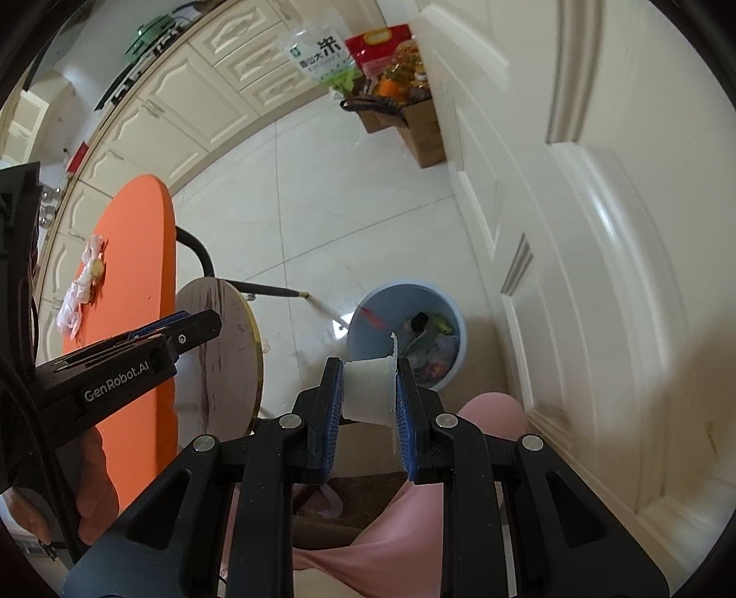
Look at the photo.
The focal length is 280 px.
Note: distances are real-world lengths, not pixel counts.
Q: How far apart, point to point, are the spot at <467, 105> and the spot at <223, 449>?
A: 422 millimeters
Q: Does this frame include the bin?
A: Yep
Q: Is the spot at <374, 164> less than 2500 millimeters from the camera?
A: Yep
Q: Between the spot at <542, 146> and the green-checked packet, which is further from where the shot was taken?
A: I can't find the green-checked packet in this picture.
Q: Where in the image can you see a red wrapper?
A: <370, 317>
